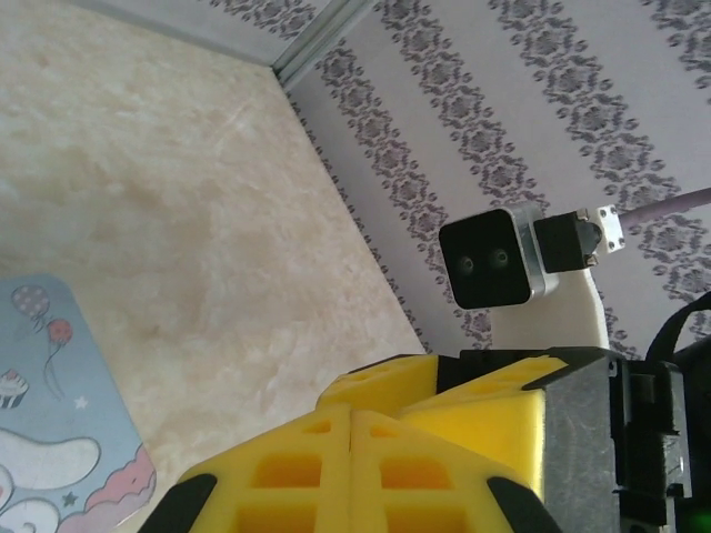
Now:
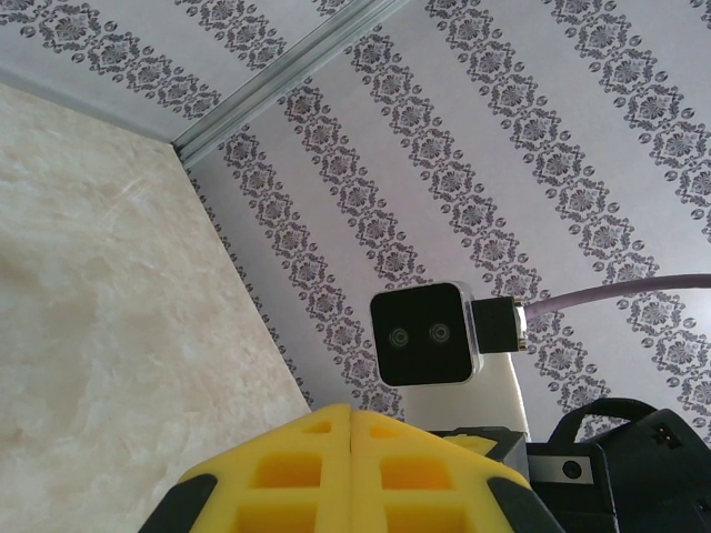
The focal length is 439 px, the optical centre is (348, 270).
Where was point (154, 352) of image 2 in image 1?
[263, 266]
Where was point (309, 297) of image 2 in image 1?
[410, 216]
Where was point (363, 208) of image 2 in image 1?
[467, 119]
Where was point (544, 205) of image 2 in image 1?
[692, 99]
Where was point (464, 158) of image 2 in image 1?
[589, 49]
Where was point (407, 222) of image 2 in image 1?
[516, 132]
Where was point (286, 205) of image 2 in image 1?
[385, 122]
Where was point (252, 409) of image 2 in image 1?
[355, 322]
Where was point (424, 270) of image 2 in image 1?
[535, 184]
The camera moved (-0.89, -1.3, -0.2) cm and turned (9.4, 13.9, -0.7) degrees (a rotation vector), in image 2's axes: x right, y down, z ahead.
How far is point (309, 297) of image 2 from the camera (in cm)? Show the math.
In image 1: (410, 216)
Lens distortion: small
Without the rotation = (410, 216) rotated by (-9.4, -13.9, 0.7) degrees = (303, 289)
Shift in y = 289 - 297 = -8 px, too small to triangulate
Estimated depth ≈ 71.9 cm
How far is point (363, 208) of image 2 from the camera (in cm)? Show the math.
In image 1: (467, 119)
Lens distortion: small
Without the rotation = (467, 119) rotated by (-9.4, -13.9, 0.7) degrees = (356, 201)
Shift in x = 356 - 363 = -7 px, too small to triangulate
Estimated depth ≈ 69.3 cm
